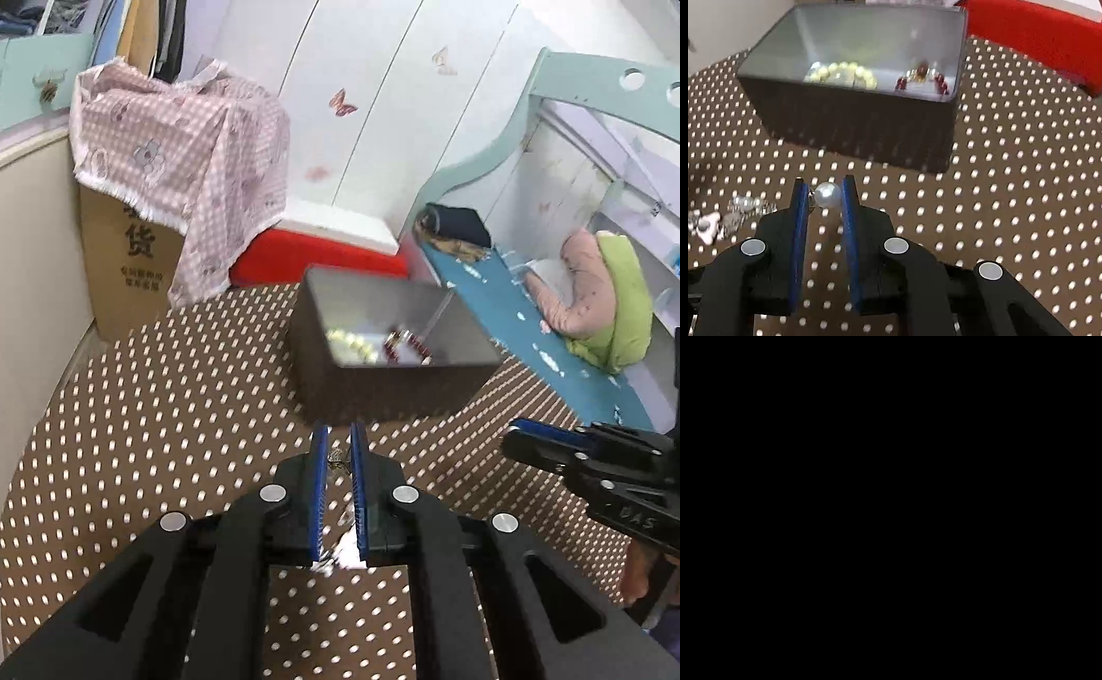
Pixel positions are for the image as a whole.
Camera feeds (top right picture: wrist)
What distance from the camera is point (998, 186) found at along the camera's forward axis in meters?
0.193

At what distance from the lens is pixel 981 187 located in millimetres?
194

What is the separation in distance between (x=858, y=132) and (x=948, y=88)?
9.0cm

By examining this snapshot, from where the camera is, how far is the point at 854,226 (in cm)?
9.3

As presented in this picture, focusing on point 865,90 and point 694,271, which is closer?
point 694,271

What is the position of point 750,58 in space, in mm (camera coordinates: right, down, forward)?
(-99, -75, 183)

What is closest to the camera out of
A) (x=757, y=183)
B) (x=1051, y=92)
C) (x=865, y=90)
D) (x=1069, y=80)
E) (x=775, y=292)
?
(x=775, y=292)

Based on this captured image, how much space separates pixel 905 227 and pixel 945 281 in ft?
0.358

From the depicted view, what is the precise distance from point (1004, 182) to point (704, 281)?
0.179 metres

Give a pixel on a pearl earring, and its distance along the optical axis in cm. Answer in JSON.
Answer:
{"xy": [828, 196], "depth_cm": 12.7}

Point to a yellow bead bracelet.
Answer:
[842,73]

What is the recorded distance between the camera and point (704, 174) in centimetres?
21.0

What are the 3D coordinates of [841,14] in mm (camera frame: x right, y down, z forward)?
(-39, -122, 217)

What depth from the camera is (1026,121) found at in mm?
220

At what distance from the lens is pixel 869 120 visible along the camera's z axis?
0.172 m

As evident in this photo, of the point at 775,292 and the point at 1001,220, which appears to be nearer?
the point at 775,292

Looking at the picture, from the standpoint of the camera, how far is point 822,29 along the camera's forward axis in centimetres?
23.3

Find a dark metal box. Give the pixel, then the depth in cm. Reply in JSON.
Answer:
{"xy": [852, 129], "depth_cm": 18.4}

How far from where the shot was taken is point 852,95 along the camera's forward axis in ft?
0.518

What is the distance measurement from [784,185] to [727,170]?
2.09 inches
